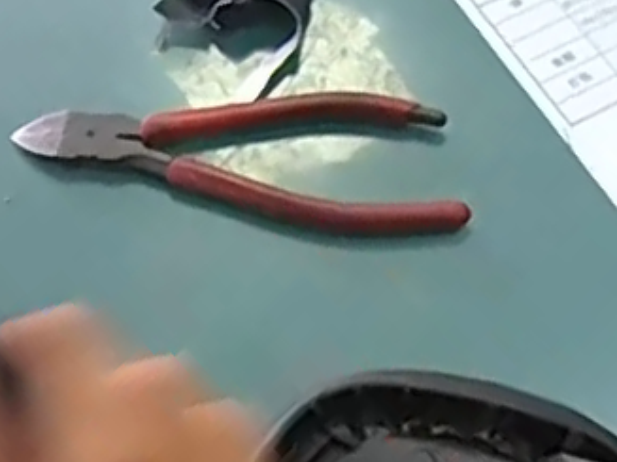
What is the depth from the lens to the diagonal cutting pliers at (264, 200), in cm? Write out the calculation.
Opposite edges: (19, 128), (440, 128)
Actual span parallel to the image plane ≈ 15.2 cm
Span in the image = 440 - 19 = 421 px
Focal length ≈ 1060 px
Distance = focal length * actual span / span in the image = 1060 * 15.2 / 421 = 38.3 cm
